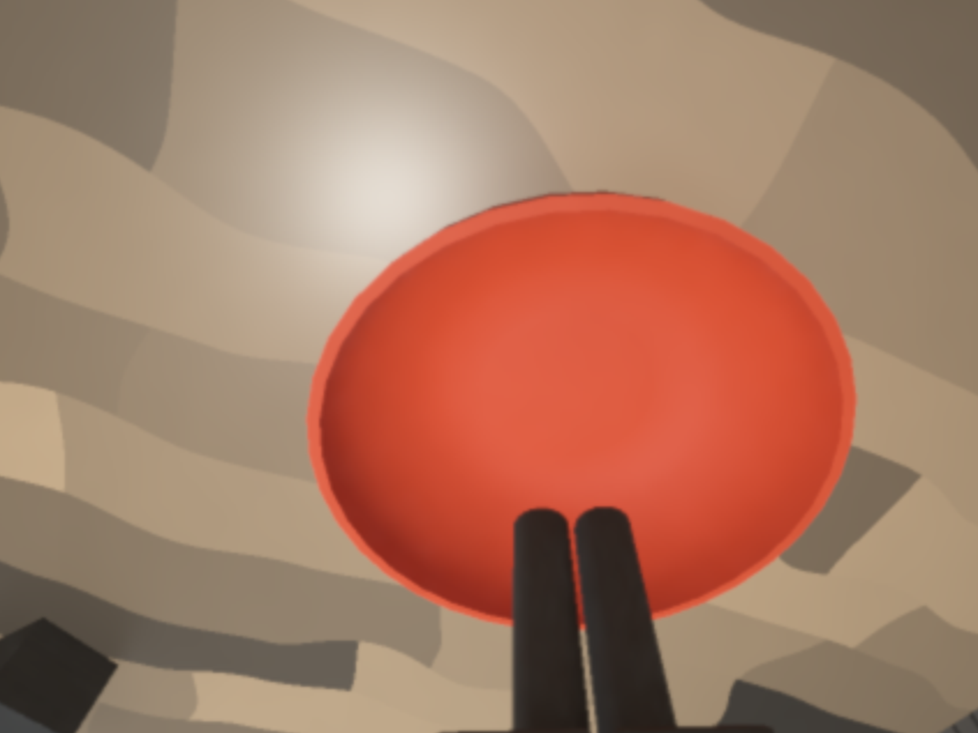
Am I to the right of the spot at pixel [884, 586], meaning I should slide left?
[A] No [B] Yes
[A]
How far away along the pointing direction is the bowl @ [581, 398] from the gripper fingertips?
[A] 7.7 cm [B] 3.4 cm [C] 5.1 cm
[C]
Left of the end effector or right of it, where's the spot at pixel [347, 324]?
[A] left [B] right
[A]
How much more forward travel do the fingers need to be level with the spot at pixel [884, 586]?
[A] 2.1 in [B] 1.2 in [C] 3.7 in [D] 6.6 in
[A]
